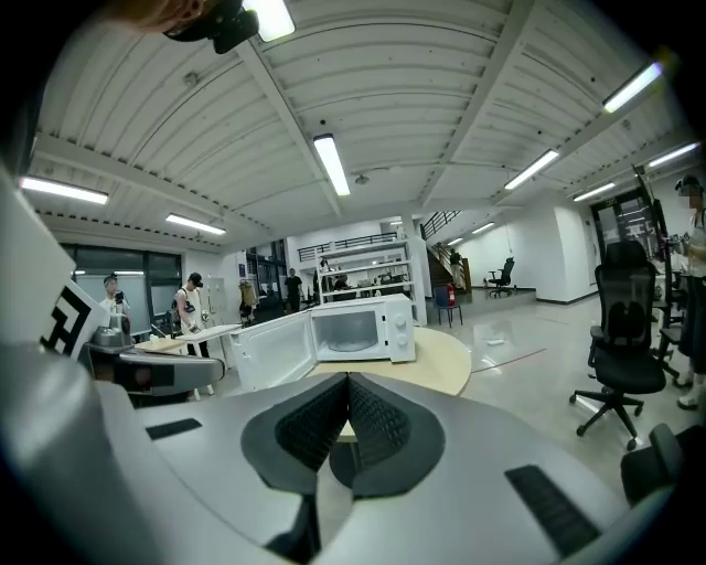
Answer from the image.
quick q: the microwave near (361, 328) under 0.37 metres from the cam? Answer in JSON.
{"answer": false}
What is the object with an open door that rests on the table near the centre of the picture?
The object is a microwave oven.
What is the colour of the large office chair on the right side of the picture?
The office chair is black.
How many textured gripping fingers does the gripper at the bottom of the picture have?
The gripper has two textured gripping fingers.
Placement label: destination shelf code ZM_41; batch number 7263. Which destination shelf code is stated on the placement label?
Shelf code ZM_41.
